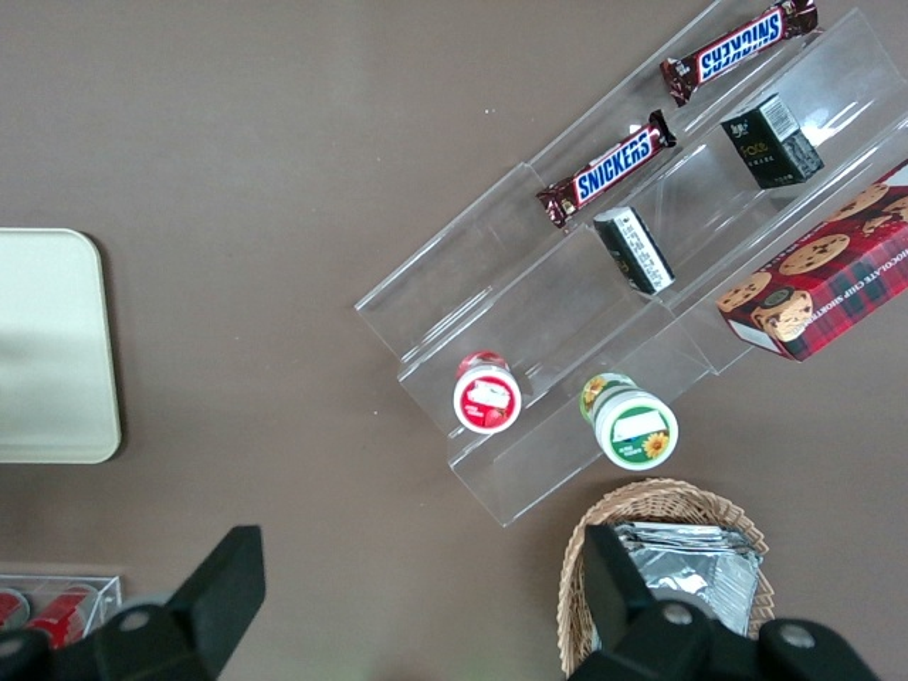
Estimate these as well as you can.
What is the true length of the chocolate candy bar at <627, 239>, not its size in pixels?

roughly 7.3 cm

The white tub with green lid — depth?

roughly 37.0 cm

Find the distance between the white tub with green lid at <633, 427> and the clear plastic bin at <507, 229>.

roughly 27.9 cm

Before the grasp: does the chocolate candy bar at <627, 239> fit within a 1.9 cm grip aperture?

no

